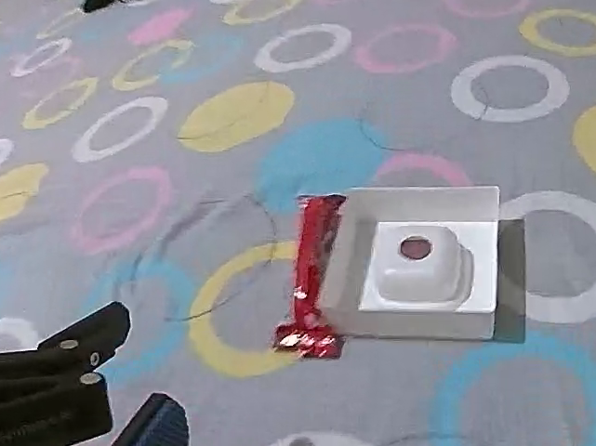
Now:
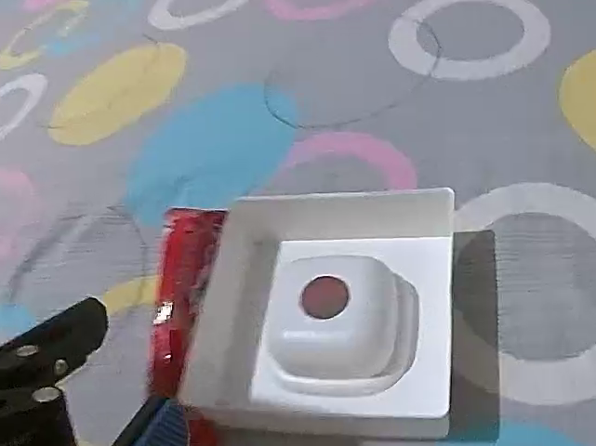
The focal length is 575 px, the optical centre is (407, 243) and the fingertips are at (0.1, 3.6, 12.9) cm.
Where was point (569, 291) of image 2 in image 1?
[573, 257]
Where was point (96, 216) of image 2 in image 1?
[233, 201]
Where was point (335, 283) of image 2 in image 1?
[421, 241]
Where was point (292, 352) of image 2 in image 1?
[391, 281]
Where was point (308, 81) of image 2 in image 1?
[392, 118]
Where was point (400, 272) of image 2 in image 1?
[462, 241]
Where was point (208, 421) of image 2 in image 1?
[330, 327]
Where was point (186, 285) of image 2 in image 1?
[317, 242]
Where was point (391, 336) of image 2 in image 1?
[456, 276]
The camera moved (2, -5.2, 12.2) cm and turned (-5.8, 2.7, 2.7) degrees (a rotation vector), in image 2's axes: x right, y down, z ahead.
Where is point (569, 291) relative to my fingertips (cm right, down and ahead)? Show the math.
In image 1: (573, 257)
Lens distortion: small
Corrected for the turn = (573, 257) rotated by (5.8, -2.7, -2.7) degrees = (544, 192)
Disparity in y = 192 − 291 = -99 px
Pixels from centre = 192 − 243 = -51 px
Depth = (focal length × move down − pixels from centre × move ahead) / disparity = (575 × (-5.2) − (-51) × 12.2) / (-99) = (-2990 − (-622.2)) / (-99) = -2367.8 / (-99) = 23.9 cm
Right of the camera ≈ 6.9 cm
Down from the camera ≈ 2.0 cm
Offset = (right, down, depth) − fingertips = (6.9, 2.0, 23.9) − (0.1, 3.6, 12.9) = (6.8, -1.6, 11.0) cm
Between the fingers? no
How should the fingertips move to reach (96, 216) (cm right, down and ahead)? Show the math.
In image 1: (233, 201)
Lens distortion: too large to triangulate
Estimated depth ≈ 28.9 cm
Right of the camera ≈ -17.5 cm
Down from the camera ≈ -1.6 cm
Offset = (right, down, depth) − fingertips = (-17.5, -1.6, 28.9) − (0.1, 3.6, 12.9) = (-17.6, -5.2, 16.0) cm
Between the fingers? no
